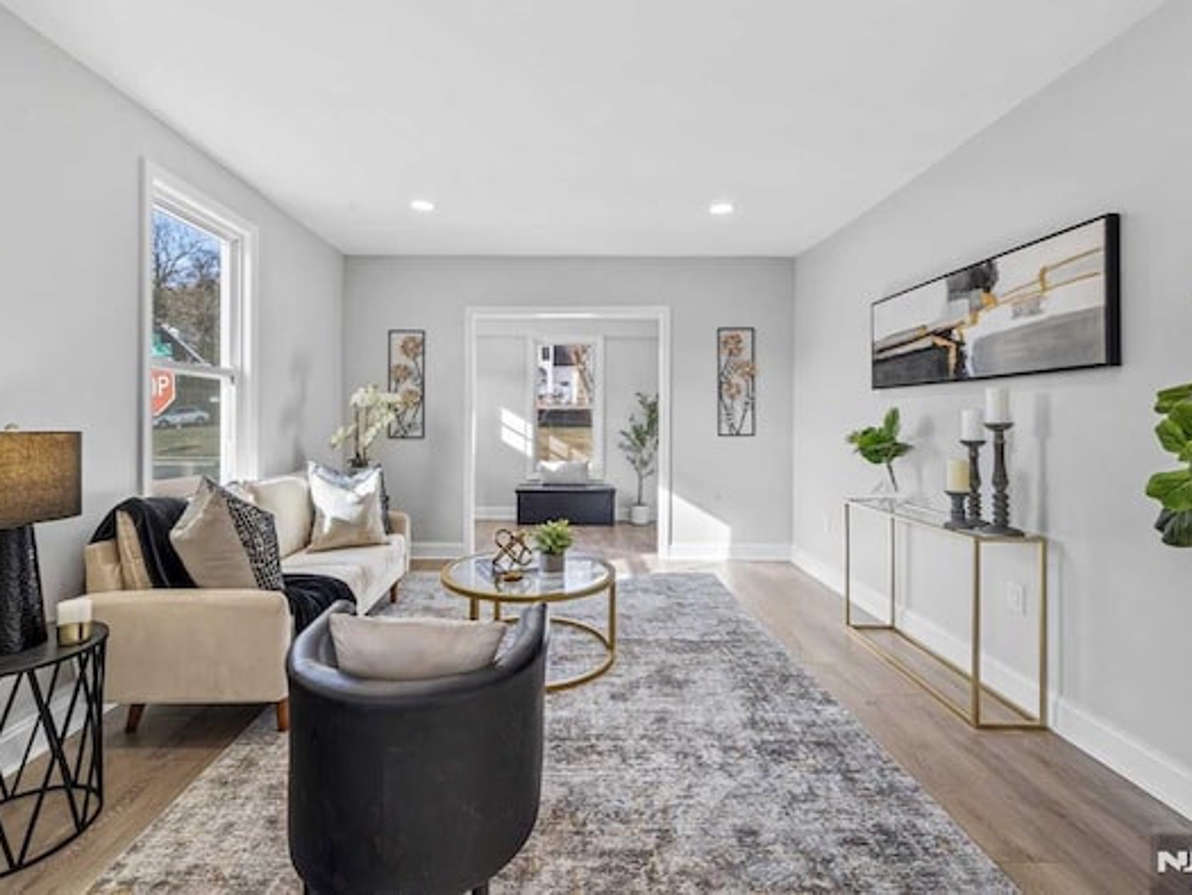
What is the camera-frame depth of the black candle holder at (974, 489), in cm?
282.2
